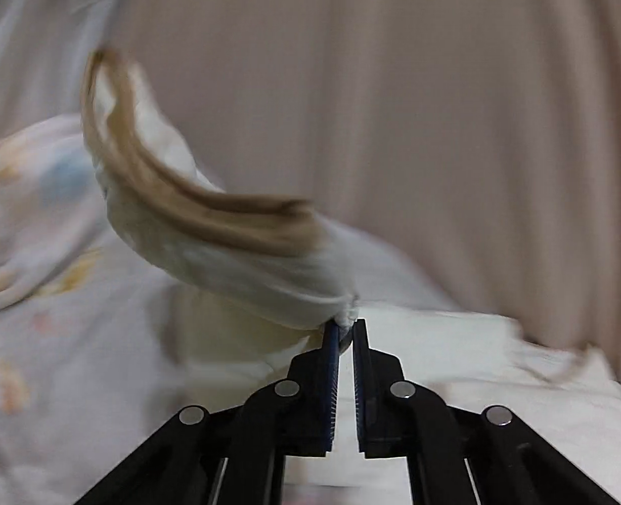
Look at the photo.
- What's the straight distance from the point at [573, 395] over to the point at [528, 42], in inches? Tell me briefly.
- The distance of the point at [573, 395] from the point at [528, 42] is about 19.8 in.
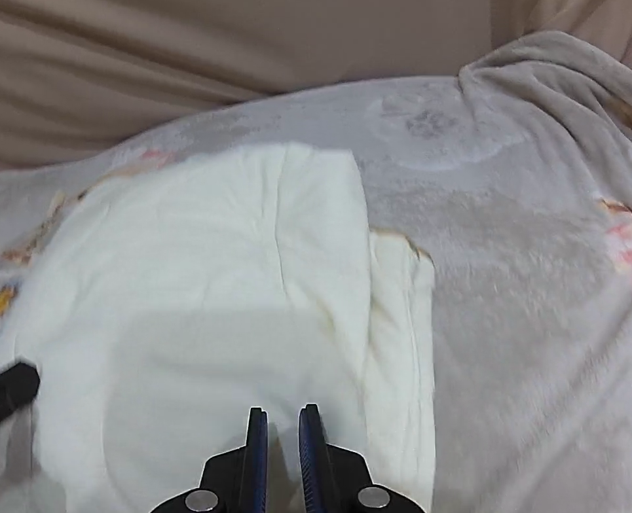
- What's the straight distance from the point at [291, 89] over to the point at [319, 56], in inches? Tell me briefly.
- The distance of the point at [291, 89] from the point at [319, 56] is about 2.7 in.
